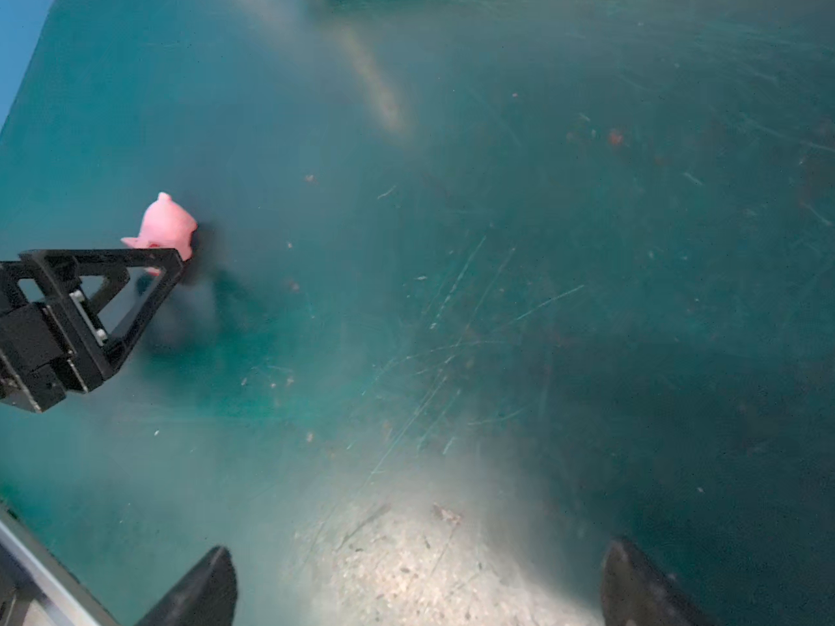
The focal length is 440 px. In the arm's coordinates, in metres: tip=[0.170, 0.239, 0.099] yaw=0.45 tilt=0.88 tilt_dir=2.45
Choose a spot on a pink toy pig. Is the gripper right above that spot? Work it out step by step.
Pink toy pig: pixel (166, 228)
Where the gripper would land: (506, 523)
Offset right in the picture ≈ -0.198 m
Offset up in the picture ≈ 0.157 m
Picture right, in the arm's axes = (cos(yaw), sin(yaw)) = (cos(0.45), sin(0.45)) = (0.900, 0.435)
Picture up, in the arm's axes = (-sin(yaw), cos(yaw)) = (-0.435, 0.900)
Move = offset right × picture right + offset up × picture up = -0.198 × (0.900, 0.435) + 0.157 × (-0.435, 0.900) = (-0.246, 0.055) m
New position = tip + move = (0.170, 0.239) + (-0.246, 0.055) = (-0.076, 0.294) m
Distance to move = √((-0.246)² + 0.055²) = 0.252 m
Lined up (within 0.02 m)? 0.252 ≥ 0.02, so no
